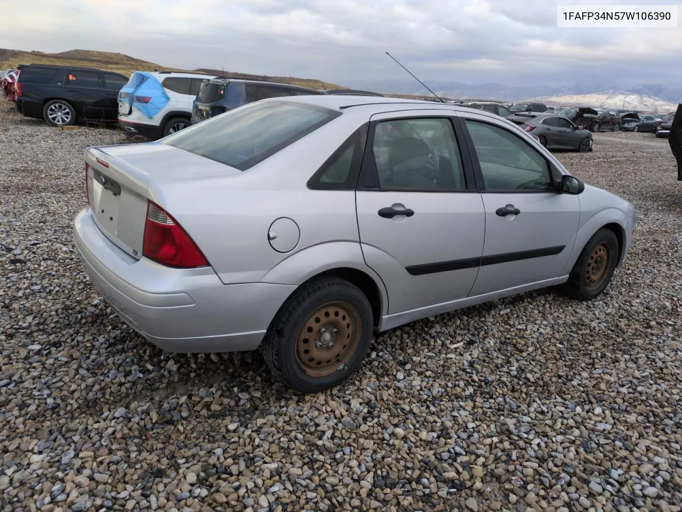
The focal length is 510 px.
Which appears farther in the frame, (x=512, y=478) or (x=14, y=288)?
(x=14, y=288)

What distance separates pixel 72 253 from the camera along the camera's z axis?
4887 millimetres

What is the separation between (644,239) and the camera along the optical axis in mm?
6770

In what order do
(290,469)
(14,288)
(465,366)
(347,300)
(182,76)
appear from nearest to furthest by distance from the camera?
(290,469) < (347,300) < (465,366) < (14,288) < (182,76)

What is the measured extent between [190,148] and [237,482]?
6.50 feet

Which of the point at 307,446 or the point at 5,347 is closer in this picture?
the point at 307,446

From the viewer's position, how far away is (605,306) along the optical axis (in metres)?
4.51

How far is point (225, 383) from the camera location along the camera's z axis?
3039 millimetres

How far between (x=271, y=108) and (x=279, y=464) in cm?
226

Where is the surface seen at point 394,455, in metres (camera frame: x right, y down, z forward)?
(0.27, 1.01, 2.57)

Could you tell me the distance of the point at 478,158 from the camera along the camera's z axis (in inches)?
137

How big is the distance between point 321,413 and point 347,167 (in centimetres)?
139

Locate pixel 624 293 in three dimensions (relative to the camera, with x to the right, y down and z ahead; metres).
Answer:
(2.70, 0.35, 4.84)

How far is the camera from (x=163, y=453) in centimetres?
247

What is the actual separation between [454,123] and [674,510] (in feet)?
8.07

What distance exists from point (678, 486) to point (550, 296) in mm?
2272

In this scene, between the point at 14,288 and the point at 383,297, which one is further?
the point at 14,288

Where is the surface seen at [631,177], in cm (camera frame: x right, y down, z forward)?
(713, -193, 1248)

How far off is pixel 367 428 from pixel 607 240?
3.01 meters

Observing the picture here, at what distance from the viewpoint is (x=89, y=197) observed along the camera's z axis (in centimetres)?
322

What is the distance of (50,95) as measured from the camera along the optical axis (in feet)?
48.0

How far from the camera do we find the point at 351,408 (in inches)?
115

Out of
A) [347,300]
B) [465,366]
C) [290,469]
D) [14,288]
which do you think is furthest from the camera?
[14,288]
